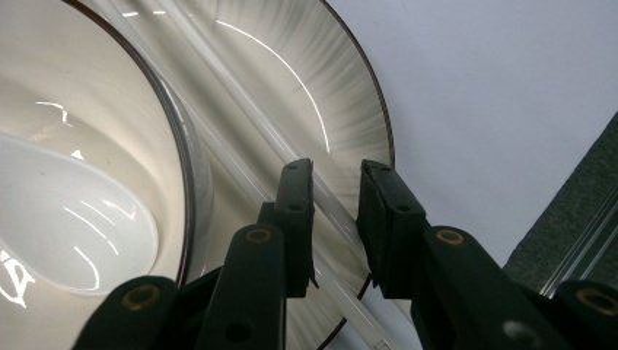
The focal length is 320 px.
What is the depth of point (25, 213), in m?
0.10
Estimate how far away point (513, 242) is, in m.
0.15
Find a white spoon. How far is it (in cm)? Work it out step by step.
Location: (77, 228)
Opposite edges: (48, 280), (88, 164)
Apparent span = sqrt((88 - 48)^2 + (280 - 164)^2) = 123 px
Physical span: about 4.4 cm
Distance = focal length * physical span / apparent span = 320 * 4.4 / 123 = 11.4 cm
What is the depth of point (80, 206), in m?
0.11
